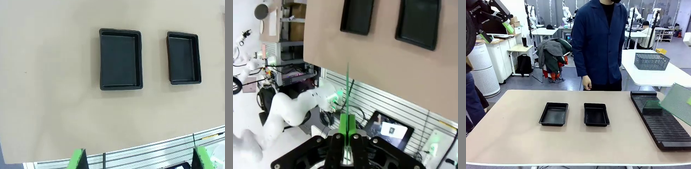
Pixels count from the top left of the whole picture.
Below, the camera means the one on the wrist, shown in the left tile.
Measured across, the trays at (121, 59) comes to 0.132 metres.
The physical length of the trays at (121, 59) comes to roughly 0.190 metres.
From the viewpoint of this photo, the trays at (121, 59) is 0.635 metres away.
